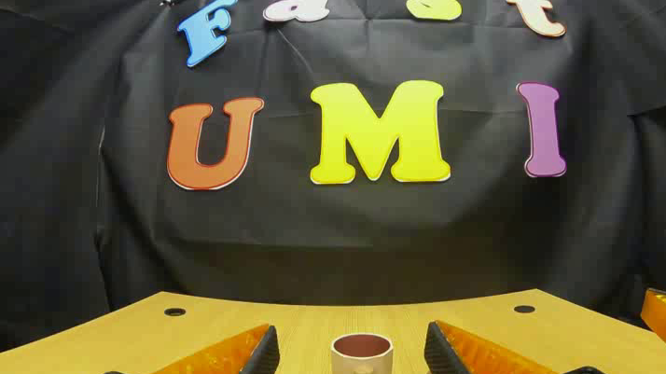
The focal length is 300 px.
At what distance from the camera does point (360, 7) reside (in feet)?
2.51

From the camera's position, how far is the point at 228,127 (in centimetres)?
75.1

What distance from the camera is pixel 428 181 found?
2.261 ft

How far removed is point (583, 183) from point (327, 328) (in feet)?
2.56

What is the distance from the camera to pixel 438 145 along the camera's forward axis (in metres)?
0.69

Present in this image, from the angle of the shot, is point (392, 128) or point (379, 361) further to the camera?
point (392, 128)

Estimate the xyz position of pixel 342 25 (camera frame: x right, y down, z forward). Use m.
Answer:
(0.019, -0.538, 0.756)

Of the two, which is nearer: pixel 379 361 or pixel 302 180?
pixel 379 361

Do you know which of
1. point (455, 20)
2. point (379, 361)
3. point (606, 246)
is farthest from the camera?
point (455, 20)

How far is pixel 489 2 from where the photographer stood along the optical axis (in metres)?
0.73

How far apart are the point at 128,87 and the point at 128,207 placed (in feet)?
1.37

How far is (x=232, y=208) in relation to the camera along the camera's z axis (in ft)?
2.34

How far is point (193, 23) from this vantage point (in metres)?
0.80

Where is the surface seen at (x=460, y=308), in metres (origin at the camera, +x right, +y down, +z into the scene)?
(0.281, 0.304, 0.568)

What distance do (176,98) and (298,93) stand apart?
1.227 feet

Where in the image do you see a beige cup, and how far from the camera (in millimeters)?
(361, 372), 239 millimeters

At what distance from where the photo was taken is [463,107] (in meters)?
0.70

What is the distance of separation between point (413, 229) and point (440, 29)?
669mm
